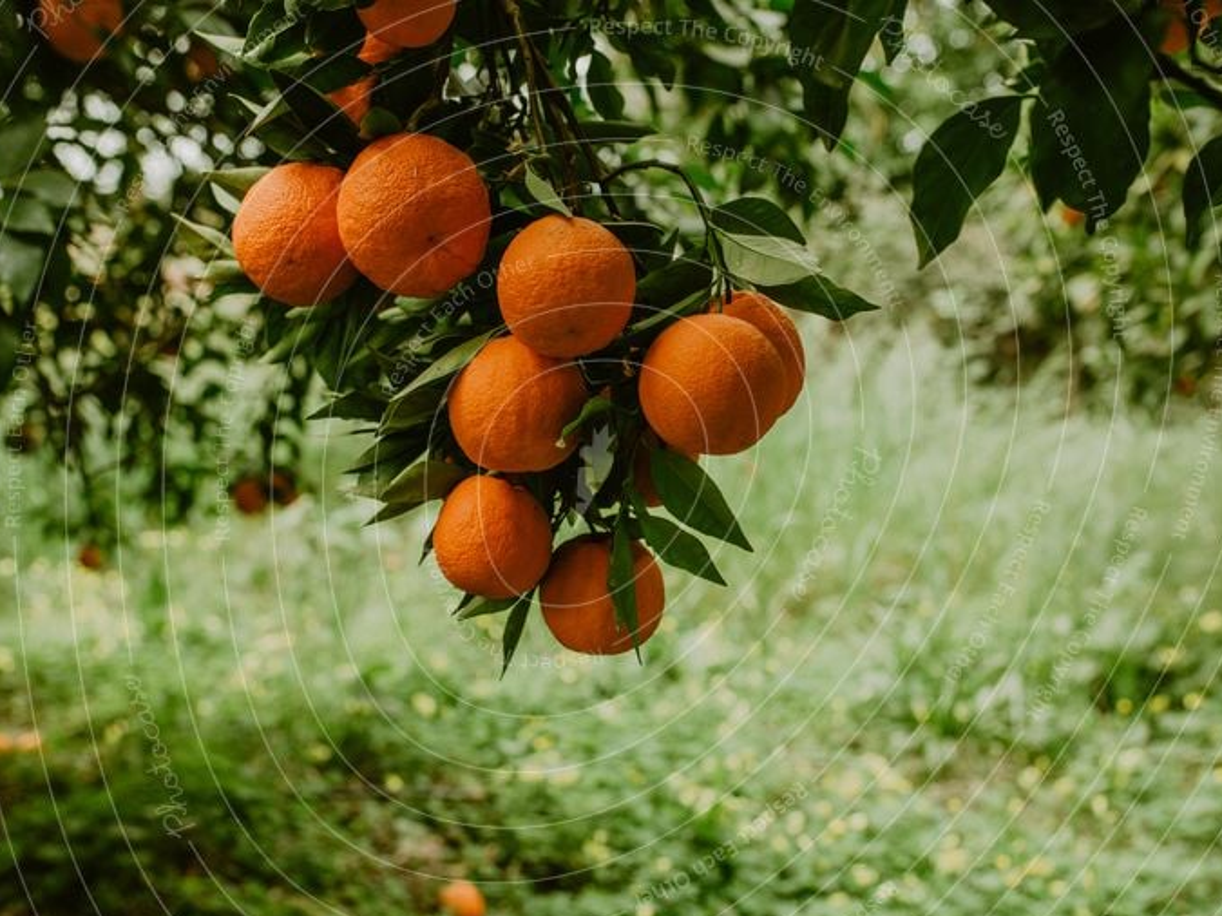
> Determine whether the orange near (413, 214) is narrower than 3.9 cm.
no
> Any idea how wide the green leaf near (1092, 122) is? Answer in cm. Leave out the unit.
6.2
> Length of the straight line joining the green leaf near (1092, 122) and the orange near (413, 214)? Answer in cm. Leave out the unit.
38.2
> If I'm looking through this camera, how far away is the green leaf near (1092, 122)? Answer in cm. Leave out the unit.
89.2
